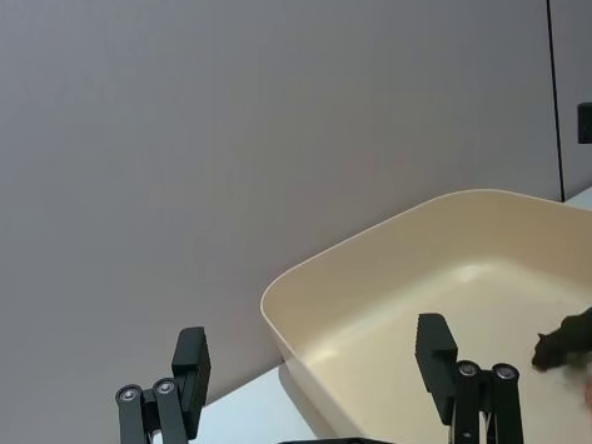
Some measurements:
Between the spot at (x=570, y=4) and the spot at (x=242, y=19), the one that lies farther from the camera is the spot at (x=570, y=4).
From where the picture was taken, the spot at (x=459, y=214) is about forty-seven centimetres away.
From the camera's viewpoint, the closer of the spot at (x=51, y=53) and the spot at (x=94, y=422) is the spot at (x=51, y=53).
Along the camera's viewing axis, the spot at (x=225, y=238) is thirty-eight centimetres out.
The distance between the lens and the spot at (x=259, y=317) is forty-one centimetres.
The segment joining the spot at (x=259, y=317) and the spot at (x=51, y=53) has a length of twenty-five centimetres.
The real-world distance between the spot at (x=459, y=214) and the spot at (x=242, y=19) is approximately twenty-six centimetres.
